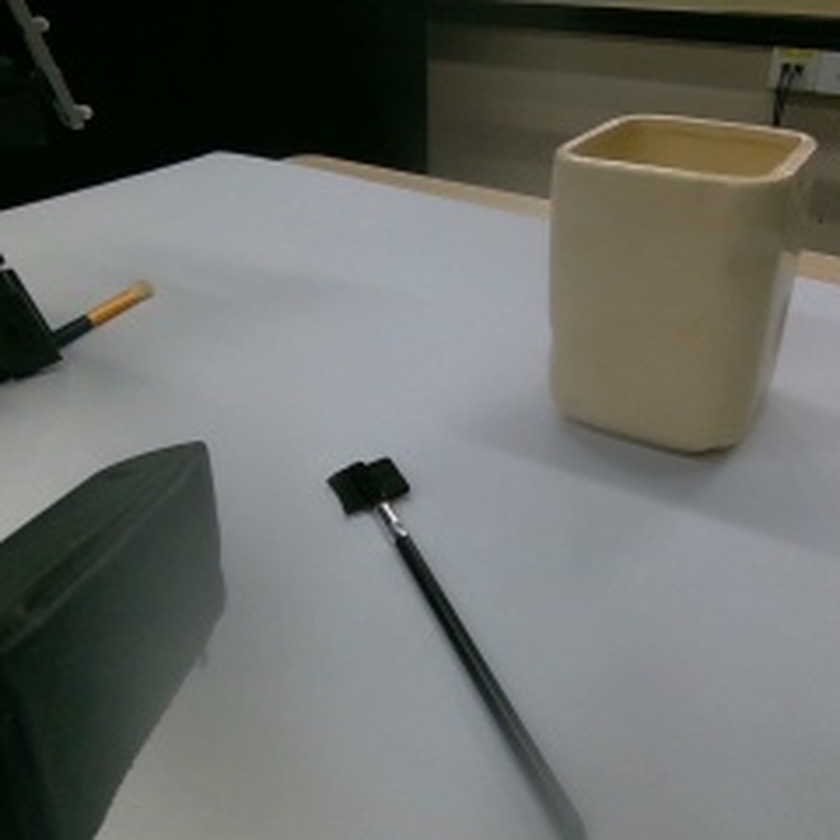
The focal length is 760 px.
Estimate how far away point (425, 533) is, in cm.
26.3
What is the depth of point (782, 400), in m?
0.334
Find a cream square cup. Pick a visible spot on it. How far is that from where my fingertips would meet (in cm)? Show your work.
Where the fingertips would meet: at (577, 462), depth ≈ 11.2 cm
Cream square cup: at (680, 194), depth ≈ 24.2 cm
Ahead = object depth - fingertip depth = 24.2 - 11.2 = 13.0 cm
Right of the fingertips ≈ 4.3 cm
Down from the fingertips ≈ -7.8 cm
Straight-line distance = √(ahead² + right² + down²) = √(13.0² + 4.3² + (-7.8)²) = 15.8 cm
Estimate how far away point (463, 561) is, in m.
0.251
